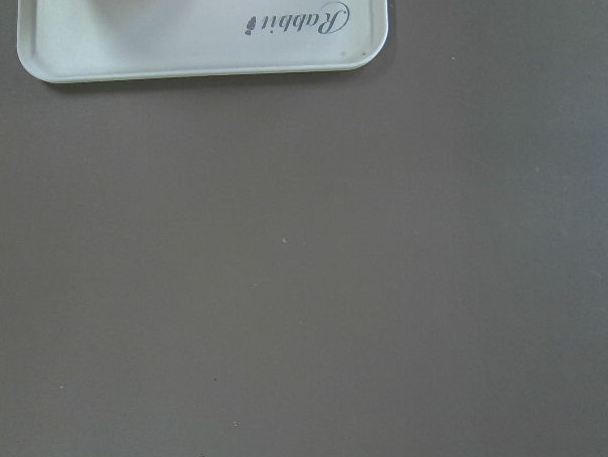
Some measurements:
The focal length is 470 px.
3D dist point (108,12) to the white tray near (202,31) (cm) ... 8
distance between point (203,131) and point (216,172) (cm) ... 4
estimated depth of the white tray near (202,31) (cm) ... 39
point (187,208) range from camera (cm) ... 38
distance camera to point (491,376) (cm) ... 36
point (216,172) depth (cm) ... 38
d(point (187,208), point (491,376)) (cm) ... 27
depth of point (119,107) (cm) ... 39
